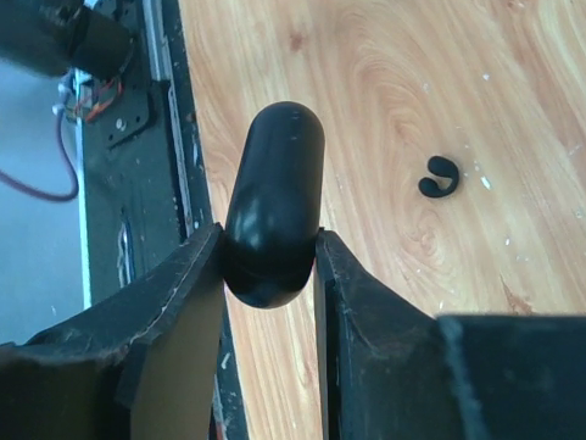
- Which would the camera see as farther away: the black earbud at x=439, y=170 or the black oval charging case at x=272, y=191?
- the black earbud
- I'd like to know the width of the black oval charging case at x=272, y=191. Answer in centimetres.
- 2cm
